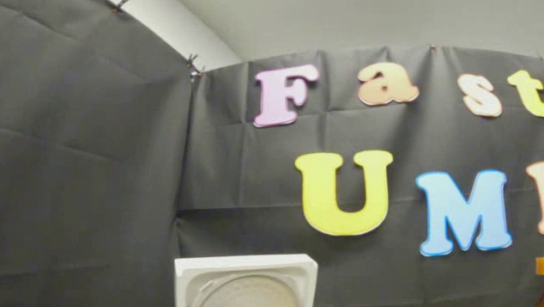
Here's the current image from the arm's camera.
**Question:** Tell me the depth offset from the spot at (371, 49) to the spot at (294, 38). Answer in centimetres. Answer in a sentence.
**Answer:** The spot at (294, 38) is farther from the camera than the spot at (371, 49) by 163.7 cm.

**Question:** Tell me the depth offset from the spot at (459, 251) to the spot at (125, 95). Answer in centimetres. Answer in a sentence.
**Answer:** The spot at (125, 95) is farther from the camera than the spot at (459, 251) by 22.9 cm.

**Question:** Tell me the depth offset from the spot at (364, 174) to the spot at (225, 125). Answer in centimetres. Answer in a sentence.
**Answer:** The spot at (225, 125) is farther from the camera than the spot at (364, 174) by 30.0 cm.

**Question:** How far back from the lens is the spot at (405, 122) in centimetres? Answer in a sentence.
**Answer:** The distance from the camera to the spot at (405, 122) comes out to 99.2 cm.

**Question:** How far is the spot at (125, 95) from the spot at (371, 49) in centimetres? Answer in a sentence.
**Answer:** Measured in 3D, the distance from the spot at (125, 95) to the spot at (371, 49) is 112.1 cm.

